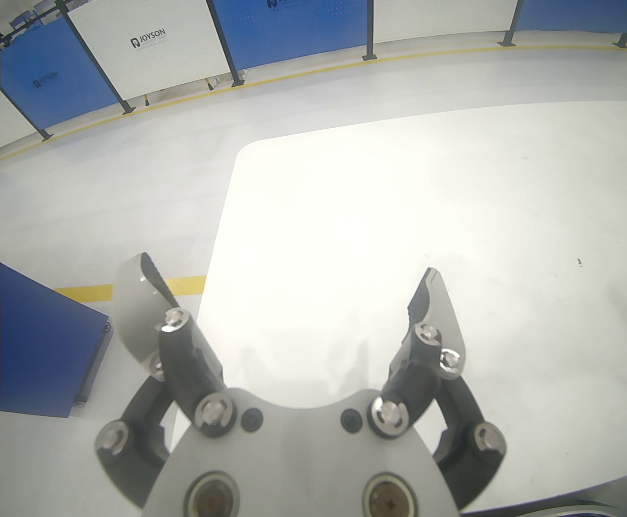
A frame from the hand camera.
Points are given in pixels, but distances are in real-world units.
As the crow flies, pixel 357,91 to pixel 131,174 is 2.14 m.
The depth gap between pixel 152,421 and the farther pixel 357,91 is 2.02 m.
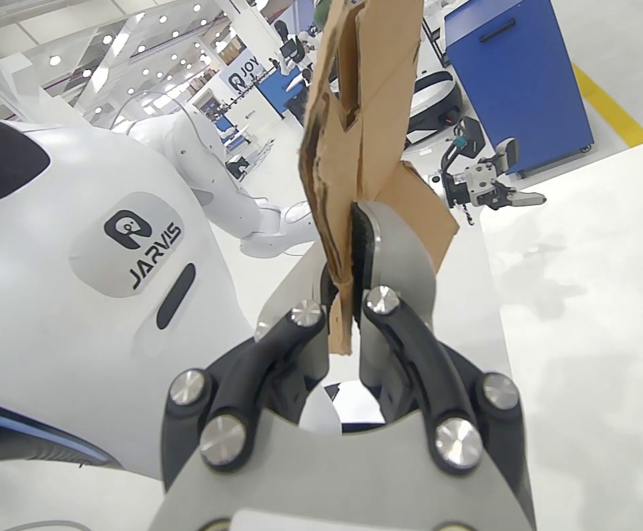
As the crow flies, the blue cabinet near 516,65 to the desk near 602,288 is 1.20 m.
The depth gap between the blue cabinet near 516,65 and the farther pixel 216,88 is 4.09 m.
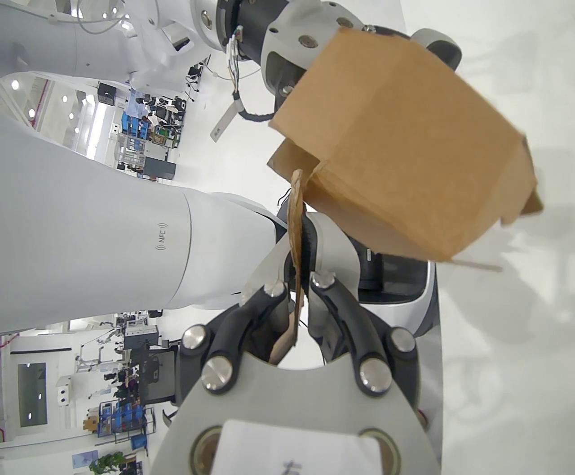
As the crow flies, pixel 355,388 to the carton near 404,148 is 0.10 m.
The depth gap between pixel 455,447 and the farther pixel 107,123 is 3.87 m.
